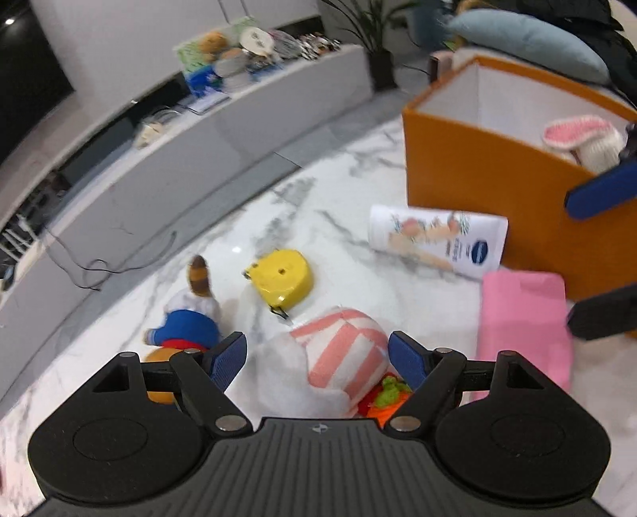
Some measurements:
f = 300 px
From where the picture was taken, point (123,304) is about 31.4 centimetres away.
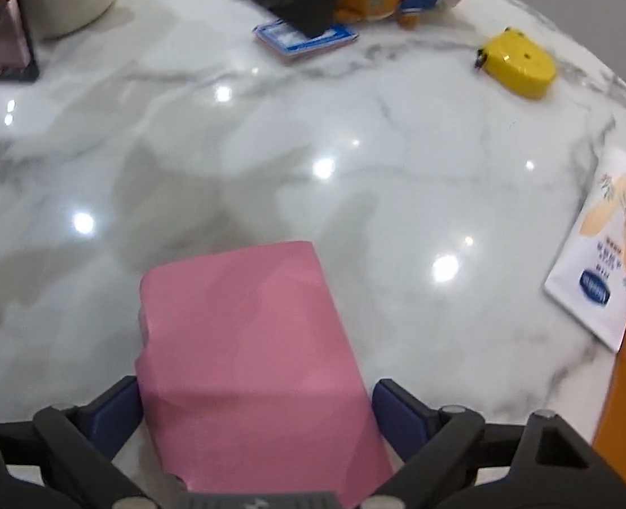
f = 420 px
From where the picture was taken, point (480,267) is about 18.9 centimetres away.
